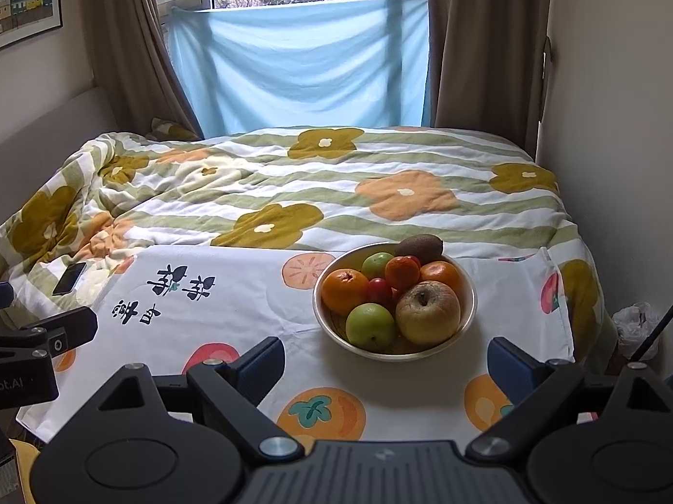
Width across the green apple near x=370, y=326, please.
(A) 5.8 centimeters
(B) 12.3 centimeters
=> (A)
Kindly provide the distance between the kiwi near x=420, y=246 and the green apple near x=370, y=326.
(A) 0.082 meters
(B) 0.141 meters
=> (B)
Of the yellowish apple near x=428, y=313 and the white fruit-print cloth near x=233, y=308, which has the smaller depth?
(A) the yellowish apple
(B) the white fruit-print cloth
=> (A)
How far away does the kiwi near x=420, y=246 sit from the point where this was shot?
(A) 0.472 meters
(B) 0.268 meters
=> (A)
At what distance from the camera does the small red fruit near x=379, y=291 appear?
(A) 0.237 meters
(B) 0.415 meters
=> (B)
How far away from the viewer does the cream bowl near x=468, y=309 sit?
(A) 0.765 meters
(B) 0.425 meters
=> (B)
